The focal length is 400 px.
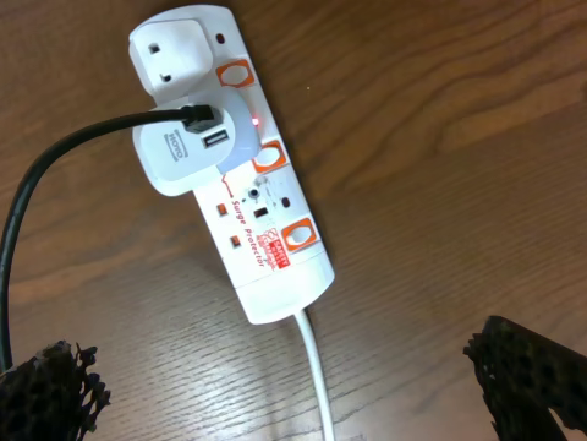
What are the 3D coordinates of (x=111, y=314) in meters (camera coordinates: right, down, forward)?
(-0.134, 0.069, 0.282)

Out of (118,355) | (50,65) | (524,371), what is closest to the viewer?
(524,371)

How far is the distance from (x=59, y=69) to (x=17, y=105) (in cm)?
3.9

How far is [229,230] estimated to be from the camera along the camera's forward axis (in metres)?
0.26

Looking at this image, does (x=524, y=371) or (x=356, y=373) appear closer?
(x=524, y=371)

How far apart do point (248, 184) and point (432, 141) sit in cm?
13.1

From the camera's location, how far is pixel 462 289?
296mm

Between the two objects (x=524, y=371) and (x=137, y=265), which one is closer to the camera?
(x=524, y=371)

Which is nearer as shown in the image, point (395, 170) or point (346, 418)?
point (395, 170)

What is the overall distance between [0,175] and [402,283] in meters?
0.30

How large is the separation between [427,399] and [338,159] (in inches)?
7.55

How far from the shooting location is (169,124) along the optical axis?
210 mm

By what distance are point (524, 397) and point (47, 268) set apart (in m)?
0.30

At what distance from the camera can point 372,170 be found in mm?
280

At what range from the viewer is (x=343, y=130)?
27.5 cm

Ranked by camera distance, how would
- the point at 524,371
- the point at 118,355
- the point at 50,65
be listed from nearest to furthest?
the point at 524,371
the point at 50,65
the point at 118,355

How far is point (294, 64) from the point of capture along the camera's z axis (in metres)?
0.27

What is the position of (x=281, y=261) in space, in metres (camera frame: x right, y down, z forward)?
(-0.008, 0.027, 0.259)

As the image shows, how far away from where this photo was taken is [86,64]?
257mm

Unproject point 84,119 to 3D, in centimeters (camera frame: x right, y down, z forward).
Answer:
(-14.3, -7.0, 26.2)

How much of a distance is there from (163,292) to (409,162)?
19.7cm

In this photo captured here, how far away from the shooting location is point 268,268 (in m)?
0.26

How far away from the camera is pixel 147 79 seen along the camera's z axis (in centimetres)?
23.6
